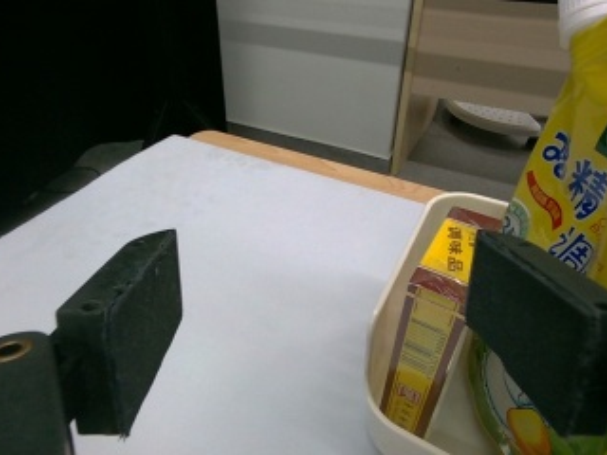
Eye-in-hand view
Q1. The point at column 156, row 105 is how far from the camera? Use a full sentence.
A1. Along the camera's viewing axis, the point at column 156, row 105 is 1.414 meters out.

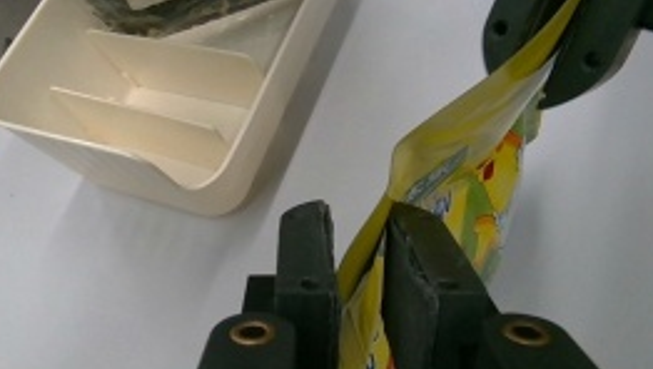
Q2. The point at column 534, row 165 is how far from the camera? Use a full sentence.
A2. Along the camera's viewing axis, the point at column 534, row 165 is 0.308 meters out.

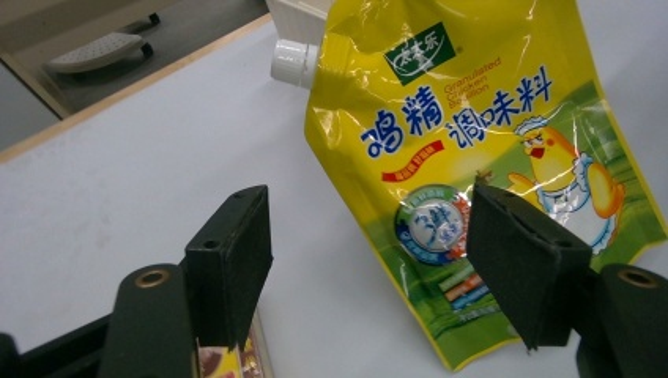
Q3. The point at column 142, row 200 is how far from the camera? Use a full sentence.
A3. Along the camera's viewing axis, the point at column 142, row 200 is 0.293 meters out.

